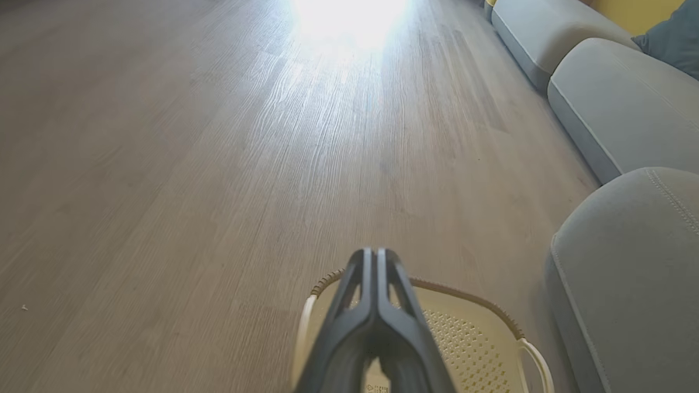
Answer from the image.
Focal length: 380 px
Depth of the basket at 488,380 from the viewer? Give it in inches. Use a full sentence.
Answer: From the viewpoint of this photo, the basket at 488,380 is 20.0 inches away.
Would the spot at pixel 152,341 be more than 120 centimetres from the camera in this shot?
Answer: no
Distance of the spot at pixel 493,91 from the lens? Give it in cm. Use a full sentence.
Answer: Seen from the camera, the spot at pixel 493,91 lies at a depth of 156.6 centimetres.
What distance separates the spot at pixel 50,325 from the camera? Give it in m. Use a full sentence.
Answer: The distance from the camera to the spot at pixel 50,325 is 0.495 metres.
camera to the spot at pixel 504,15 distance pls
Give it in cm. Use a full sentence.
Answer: The spot at pixel 504,15 appears at a camera distance of 221.0 centimetres.
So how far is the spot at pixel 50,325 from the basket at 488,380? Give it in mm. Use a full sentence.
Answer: The real-world distance between the spot at pixel 50,325 and the basket at 488,380 is approximately 582 millimetres.
